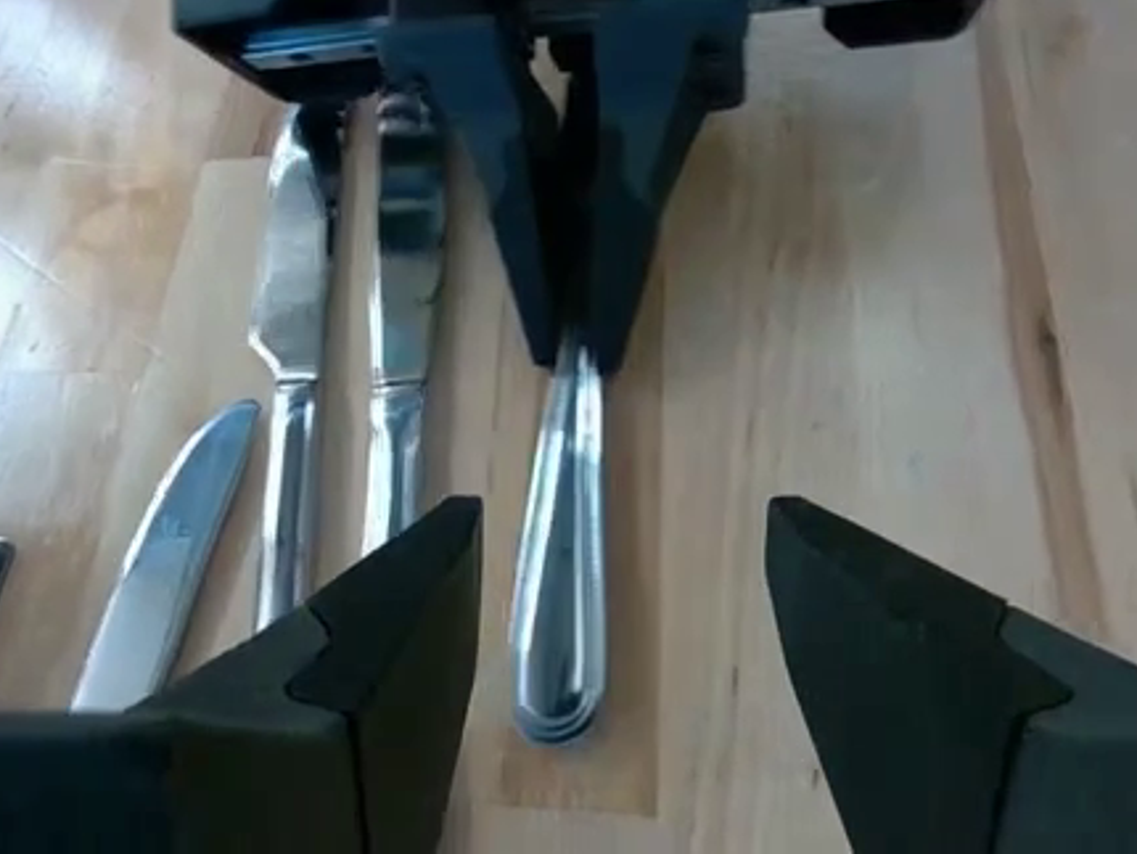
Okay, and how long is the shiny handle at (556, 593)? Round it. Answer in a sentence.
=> Along its longest axis, the shiny handle at (556, 593) measures 8 cm.
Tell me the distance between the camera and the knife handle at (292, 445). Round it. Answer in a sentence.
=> The camera sees the knife handle at (292, 445) at a depth of 20 cm.
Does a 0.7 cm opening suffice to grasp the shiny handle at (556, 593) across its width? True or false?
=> false
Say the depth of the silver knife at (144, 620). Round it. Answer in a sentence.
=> From the lens, the silver knife at (144, 620) is about 19 cm away.
